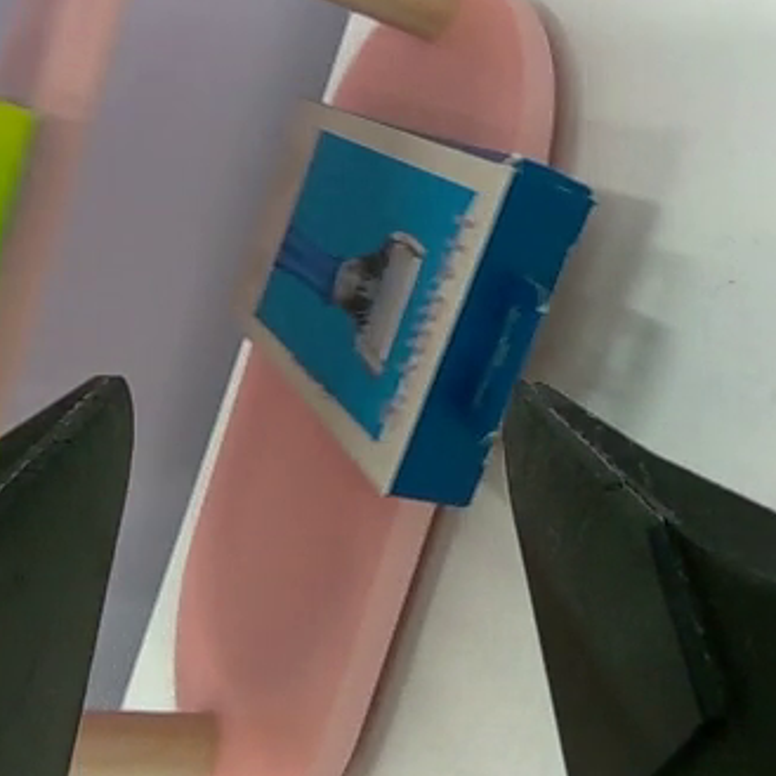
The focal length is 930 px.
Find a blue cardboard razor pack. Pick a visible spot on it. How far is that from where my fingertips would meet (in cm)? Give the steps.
Where the fingertips would meet: pixel (300, 385), depth: about 14.9 cm
Blue cardboard razor pack: pixel (409, 253), depth: about 32.1 cm
Forward = object depth - fingertip depth = 32.1 - 14.9 = 17.2 cm
Right of the fingertips: about 3.4 cm
Down from the fingertips: about -2.4 cm
Distance = sqrt(forward^2 + right^2 + down^2) = sqrt(17.2^2 + 3.4^2 + (-2.4)^2) = 17.7 cm
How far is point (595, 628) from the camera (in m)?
0.098
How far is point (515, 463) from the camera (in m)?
0.141
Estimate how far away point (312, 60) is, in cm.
61.4
